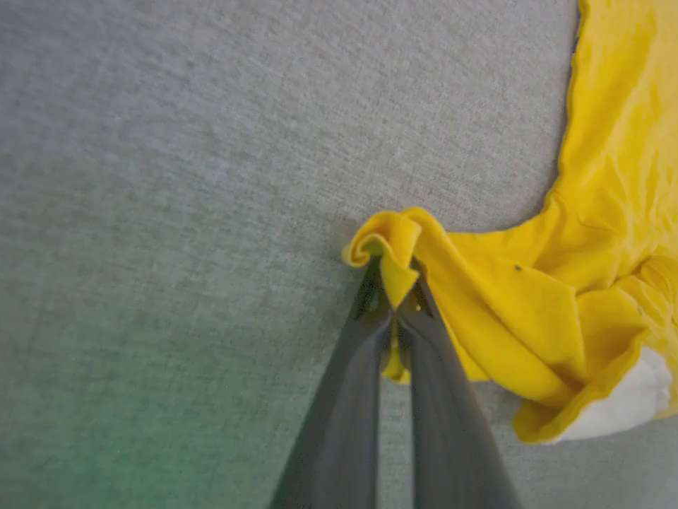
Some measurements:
Not the pixel distance, the real one: how far is the spot at pixel <632, 232> from the spot at pixel <332, 282>? Roughly is fine. Spell it out.
Fourteen centimetres

In this image, is the spot at pixel <632, 232> over 5.8 centimetres away from the camera?
Yes

From where the camera is, is the spot at pixel <585, 459> the more distant one compared to the spot at pixel <332, 282>?
Yes

If you measured straight from the spot at pixel <337, 148> to the spot at pixel <585, 459> with a ruler, what would you get? Roughly is fine. Spell it out.
Nineteen centimetres

The spot at pixel <596, 377> to the spot at pixel <18, 107>, how far? Roughly is fine. Spell it out.
Eighteen centimetres

what depth is the spot at pixel <337, 148> at
Roughly is fine. Spell it out.
Ten centimetres

Please tell me whether the spot at pixel <18, 107> or the spot at pixel <596, 377> is farther from the camera.
The spot at pixel <596, 377>

What depth does the camera see the spot at pixel <135, 469> at? Roughly is fine. Spell it out.
Nine centimetres

